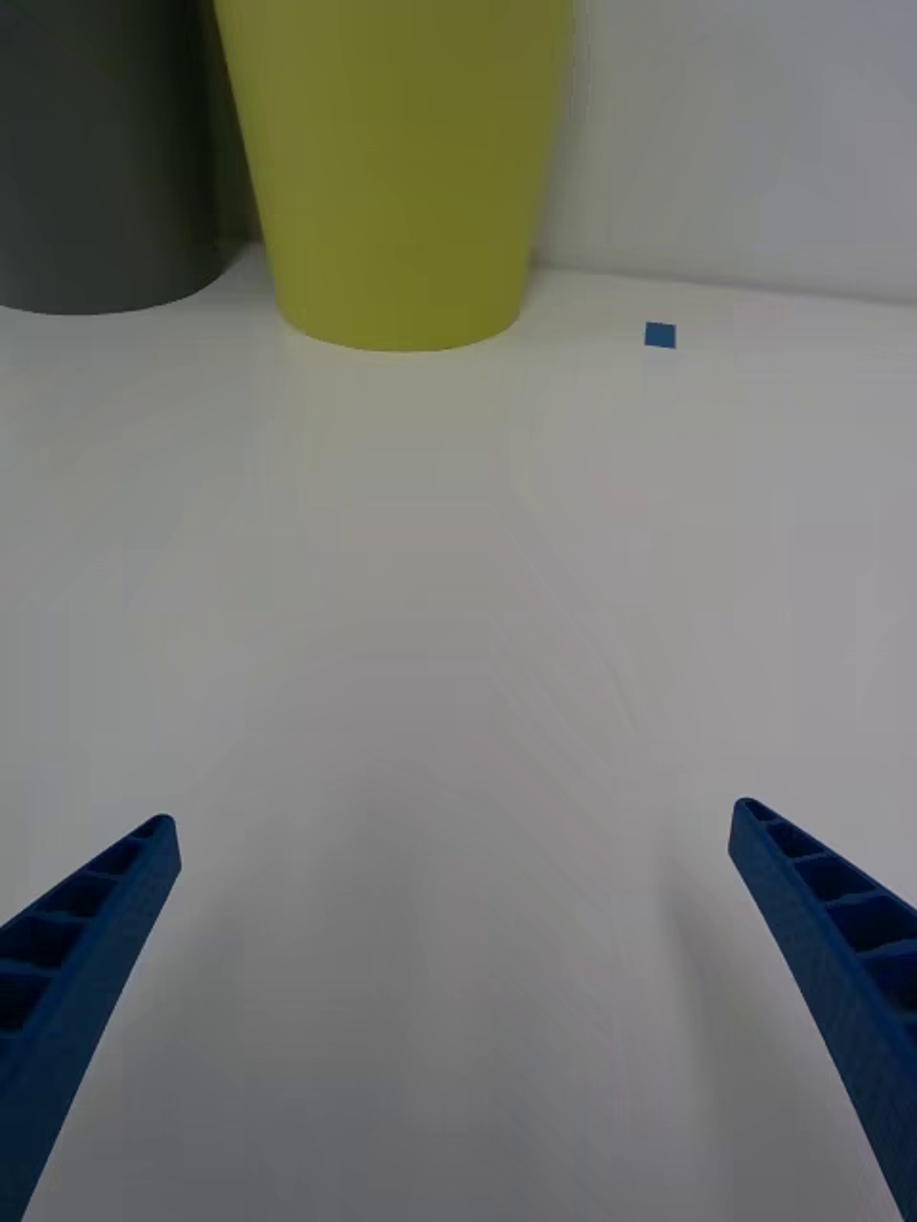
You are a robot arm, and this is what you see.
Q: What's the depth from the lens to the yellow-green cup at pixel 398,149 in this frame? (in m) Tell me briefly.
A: 0.361 m or so.
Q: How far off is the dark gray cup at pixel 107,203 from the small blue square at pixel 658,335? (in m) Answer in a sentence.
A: I'd say 0.334 m.
